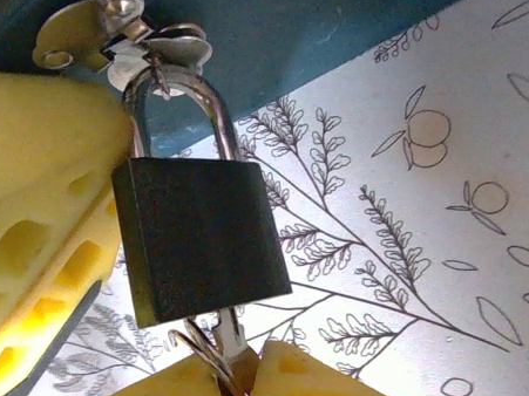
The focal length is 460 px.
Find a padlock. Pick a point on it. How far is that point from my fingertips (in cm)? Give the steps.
Where the fingertips would meet: pixel (237, 374), depth ≈ 9.3 cm
Padlock: pixel (201, 244), depth ≈ 7.3 cm
Forward = object depth - fingertip depth = 7.3 - 9.3 = -2.0 cm
Right of the fingertips ≈ -0.6 cm
Down from the fingertips ≈ -2.9 cm
Total distance = sqrt(forward^2 + right^2 + down^2) = sqrt((-2.0)^2 + (-0.6)^2 + (-2.9)^2) = 3.6 cm
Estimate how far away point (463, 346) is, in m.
0.10
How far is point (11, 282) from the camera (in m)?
0.07
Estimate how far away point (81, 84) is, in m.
0.08
